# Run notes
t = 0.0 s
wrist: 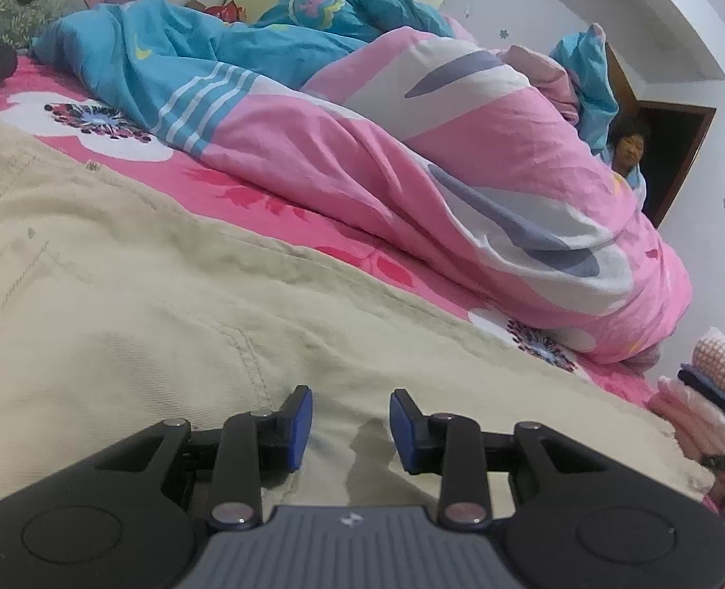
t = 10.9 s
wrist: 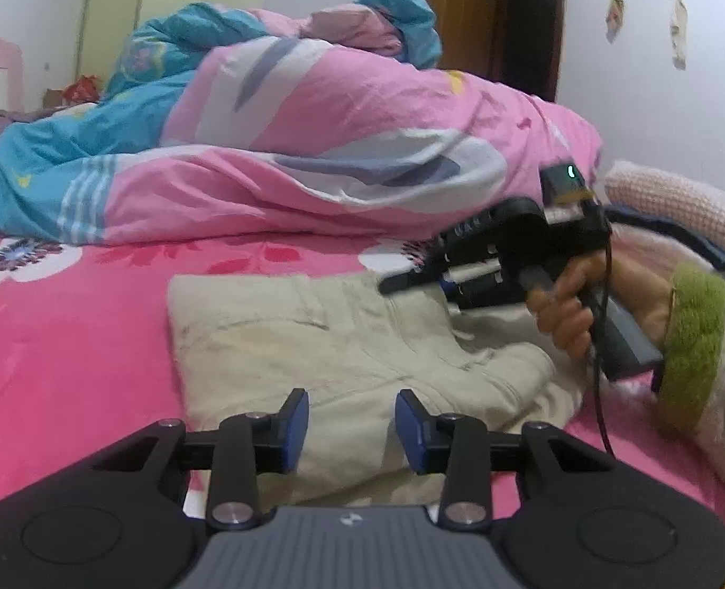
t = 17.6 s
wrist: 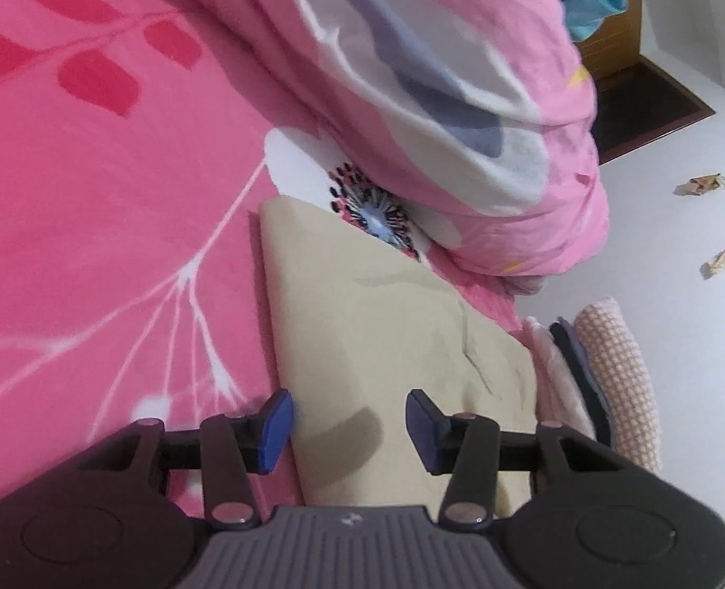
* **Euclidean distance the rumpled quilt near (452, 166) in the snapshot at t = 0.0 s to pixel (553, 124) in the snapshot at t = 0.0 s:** 6 inches.
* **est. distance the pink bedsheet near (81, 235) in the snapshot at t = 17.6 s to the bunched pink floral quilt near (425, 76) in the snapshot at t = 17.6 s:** 10 inches.
